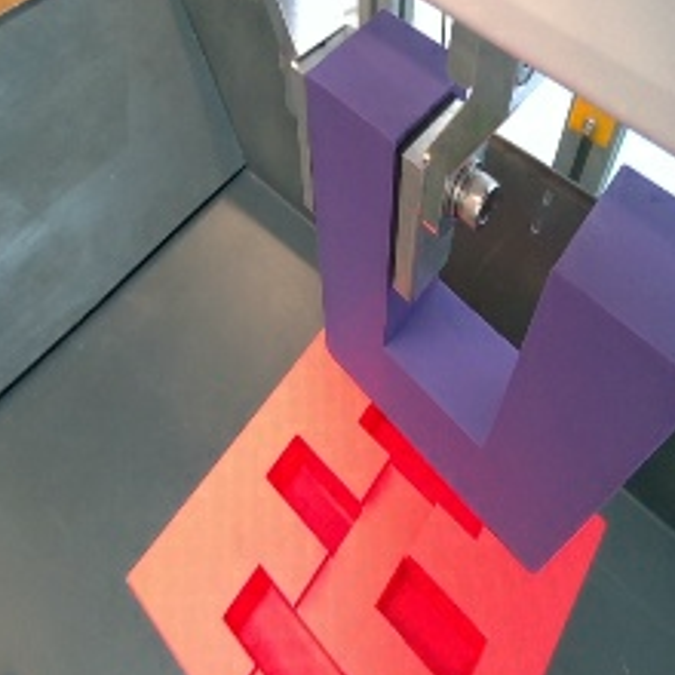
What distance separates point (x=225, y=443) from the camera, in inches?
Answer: 16 inches from the camera.
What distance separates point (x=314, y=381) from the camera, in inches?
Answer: 15 inches from the camera.
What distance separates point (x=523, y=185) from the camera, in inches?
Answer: 14 inches from the camera.
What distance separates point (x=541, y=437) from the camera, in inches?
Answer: 5 inches from the camera.
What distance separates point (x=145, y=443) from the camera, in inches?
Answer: 17 inches from the camera.
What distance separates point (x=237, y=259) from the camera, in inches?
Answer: 20 inches from the camera.
